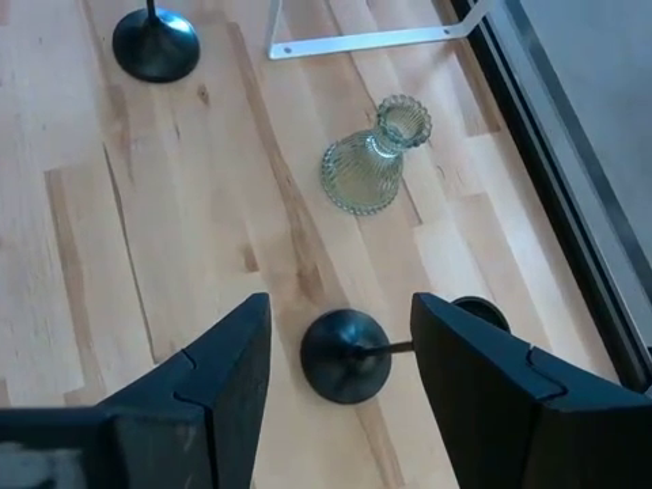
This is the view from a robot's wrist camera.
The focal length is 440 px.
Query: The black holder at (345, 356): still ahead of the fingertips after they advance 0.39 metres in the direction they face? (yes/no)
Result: No
